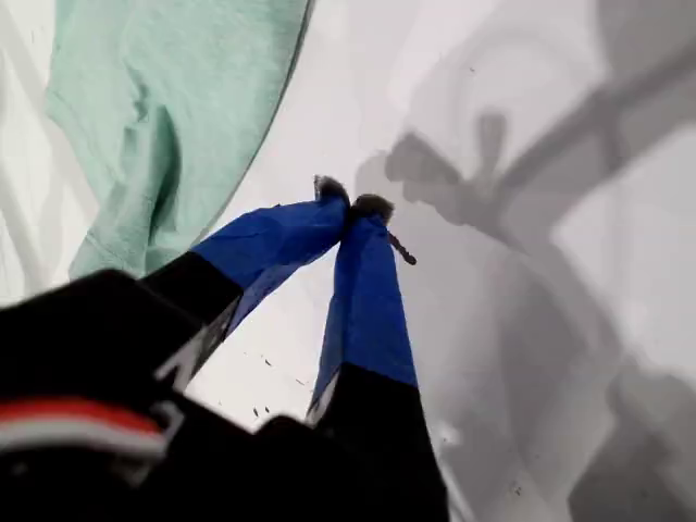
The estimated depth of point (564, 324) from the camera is 16 cm.
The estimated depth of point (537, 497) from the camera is 18 cm.
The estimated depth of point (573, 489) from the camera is 17 cm.
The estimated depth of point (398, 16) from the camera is 17 cm.
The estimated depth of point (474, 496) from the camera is 20 cm.
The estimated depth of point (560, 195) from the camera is 15 cm.
